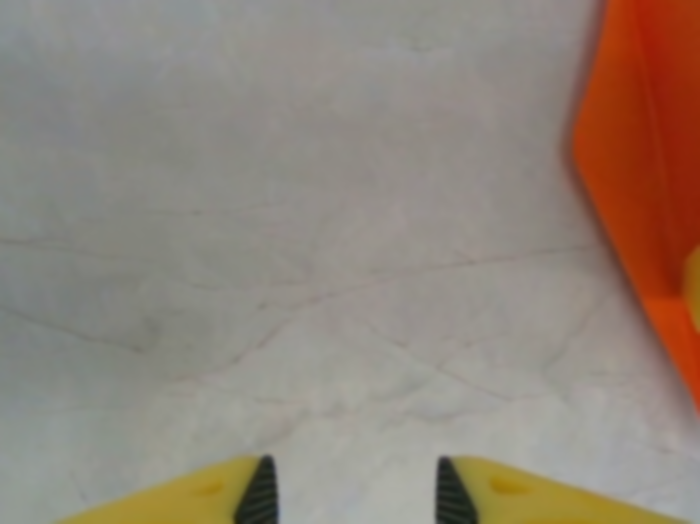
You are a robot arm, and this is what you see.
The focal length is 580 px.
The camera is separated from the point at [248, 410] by 179 mm.
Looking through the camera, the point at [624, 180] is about 233 mm away.
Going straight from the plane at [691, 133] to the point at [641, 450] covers 126 mm.
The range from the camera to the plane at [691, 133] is 228 mm.
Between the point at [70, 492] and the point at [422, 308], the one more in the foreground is the point at [70, 492].
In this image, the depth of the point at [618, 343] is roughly 224 mm.
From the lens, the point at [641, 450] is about 221 mm away.
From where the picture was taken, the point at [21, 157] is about 169 mm away.
